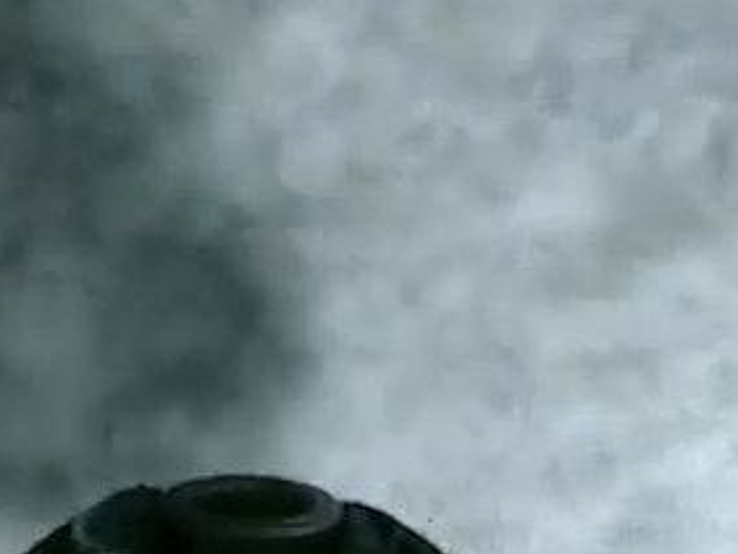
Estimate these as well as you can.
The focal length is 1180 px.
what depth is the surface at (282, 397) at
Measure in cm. 12.2 cm
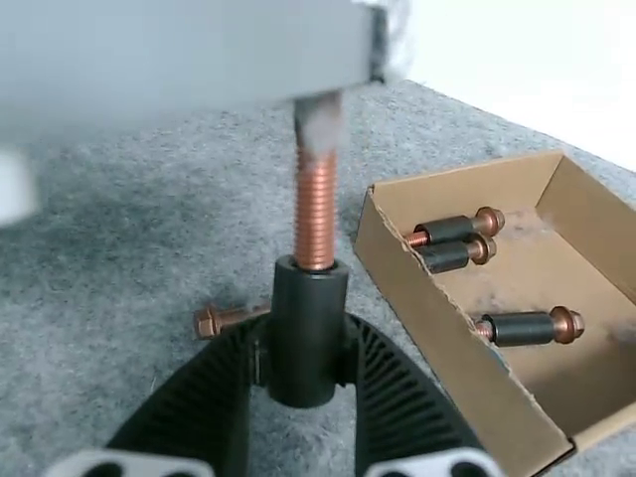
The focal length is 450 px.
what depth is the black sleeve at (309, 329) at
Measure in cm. 10.9 cm
